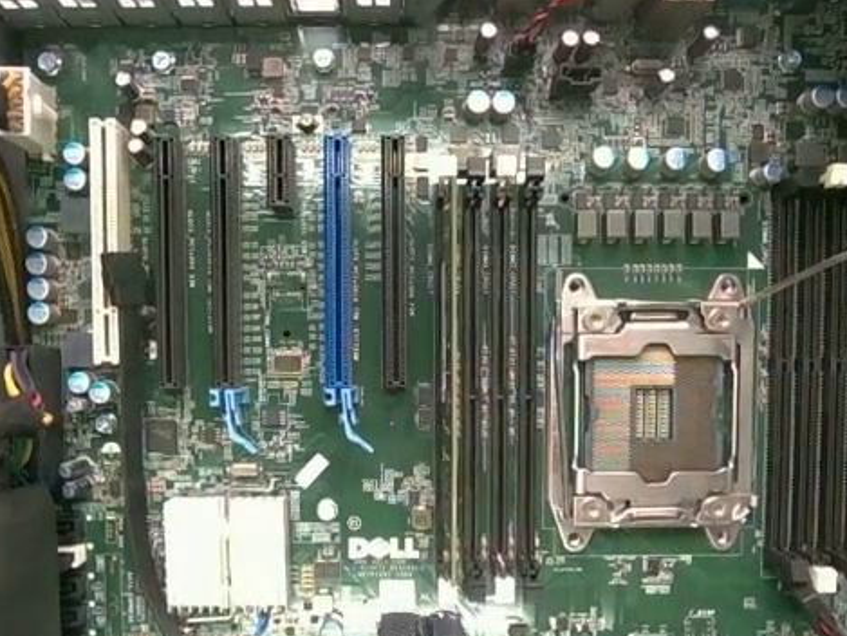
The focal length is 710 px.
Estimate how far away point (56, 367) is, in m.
0.260
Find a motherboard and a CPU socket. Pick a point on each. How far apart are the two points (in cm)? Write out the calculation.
Motherboard: at (465, 369), depth ≈ 26.4 cm
CPU socket: at (649, 378), depth ≈ 26.3 cm
Difference across the image ≈ 6.8 cm
Depth difference = 26.4 - 26.3 = 0.1 cm
Straight-line distance = √(difference across the image² + depth difference²) = √(6.8² + 0.1²) = 6.8 cm
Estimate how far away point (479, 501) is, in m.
0.266
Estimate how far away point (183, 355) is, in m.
0.264
